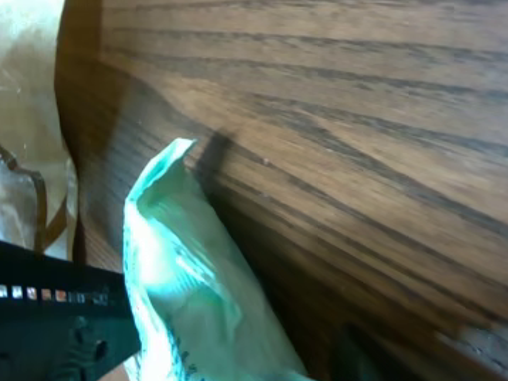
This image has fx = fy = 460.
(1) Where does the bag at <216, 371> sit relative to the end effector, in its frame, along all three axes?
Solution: left by 0.0 in, down by 0.2 in, back by 0.1 in
